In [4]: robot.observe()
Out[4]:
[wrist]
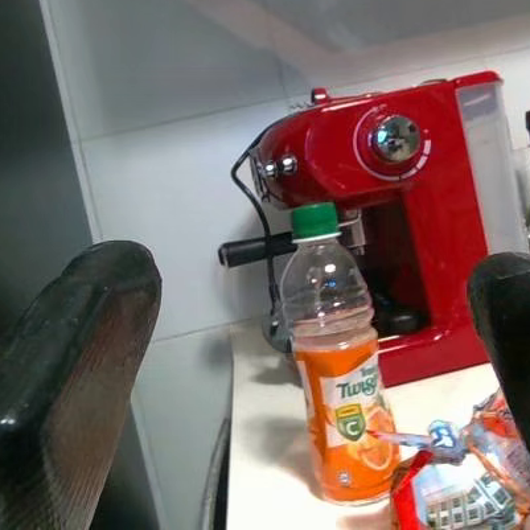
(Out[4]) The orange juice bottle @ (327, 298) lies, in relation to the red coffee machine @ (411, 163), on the left side of it in the image.
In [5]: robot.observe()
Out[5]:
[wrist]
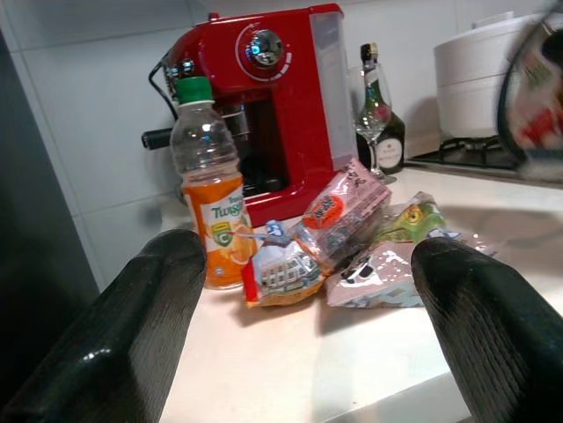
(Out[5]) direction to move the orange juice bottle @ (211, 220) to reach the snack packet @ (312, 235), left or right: right
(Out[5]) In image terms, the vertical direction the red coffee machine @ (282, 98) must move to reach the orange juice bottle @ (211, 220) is down.
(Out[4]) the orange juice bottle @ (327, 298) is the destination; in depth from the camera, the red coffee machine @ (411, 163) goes closer
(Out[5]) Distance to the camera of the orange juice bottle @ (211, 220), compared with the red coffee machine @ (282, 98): closer.
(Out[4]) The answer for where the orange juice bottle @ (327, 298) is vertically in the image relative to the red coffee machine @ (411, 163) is down.
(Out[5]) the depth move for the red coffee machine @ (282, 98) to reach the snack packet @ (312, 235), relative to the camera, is closer
